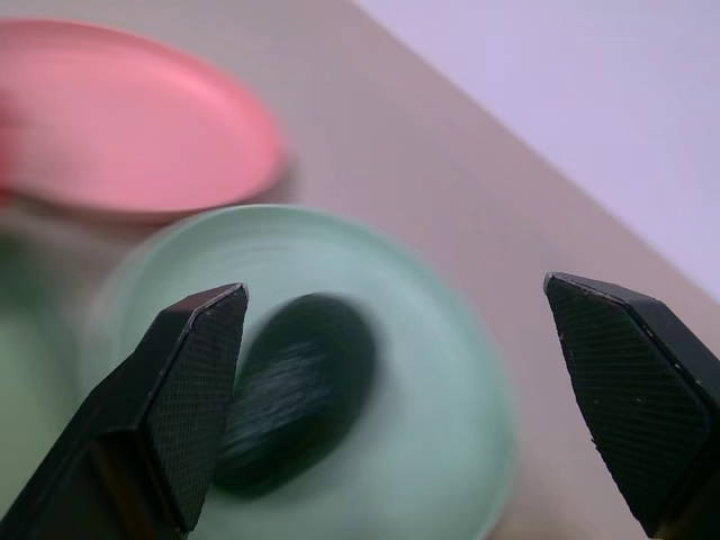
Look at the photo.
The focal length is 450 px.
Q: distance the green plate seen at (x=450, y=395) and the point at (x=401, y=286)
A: Straight-line distance, the green plate seen at (x=450, y=395) to the point at (x=401, y=286): 7.3 cm.
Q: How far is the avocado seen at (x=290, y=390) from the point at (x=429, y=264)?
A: The straight-line distance between the avocado seen at (x=290, y=390) and the point at (x=429, y=264) is 18.1 cm.
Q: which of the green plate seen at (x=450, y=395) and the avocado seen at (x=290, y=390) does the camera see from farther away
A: In terms of distance to the camera, between the green plate seen at (x=450, y=395) and the avocado seen at (x=290, y=390) the larger belongs to the green plate.
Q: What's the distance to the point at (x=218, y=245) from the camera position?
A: The distance between the lens and the point at (x=218, y=245) is 23.1 cm.
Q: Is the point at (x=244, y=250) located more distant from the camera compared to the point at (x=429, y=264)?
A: No
